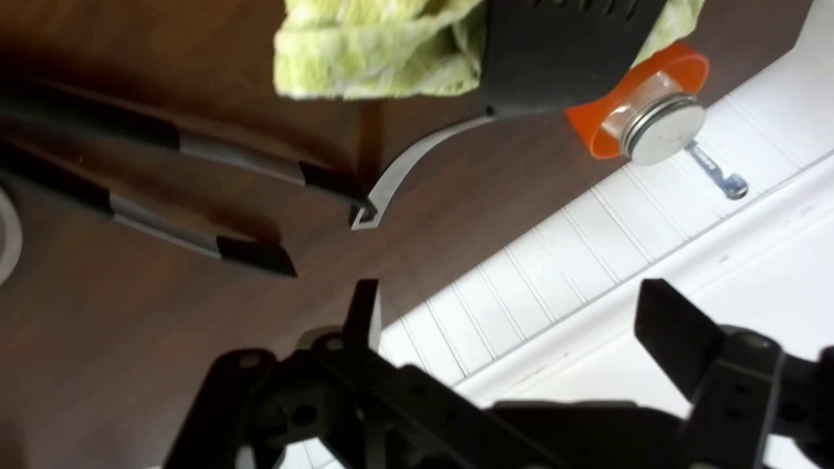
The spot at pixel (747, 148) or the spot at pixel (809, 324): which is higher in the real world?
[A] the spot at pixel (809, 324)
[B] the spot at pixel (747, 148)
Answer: A
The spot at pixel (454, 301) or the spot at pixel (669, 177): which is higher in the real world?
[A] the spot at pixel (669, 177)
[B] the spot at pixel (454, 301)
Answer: A
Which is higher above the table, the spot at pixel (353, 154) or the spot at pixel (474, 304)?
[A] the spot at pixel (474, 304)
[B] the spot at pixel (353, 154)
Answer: A
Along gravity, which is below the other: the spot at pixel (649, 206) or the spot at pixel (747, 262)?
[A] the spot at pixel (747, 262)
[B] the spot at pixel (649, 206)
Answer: B
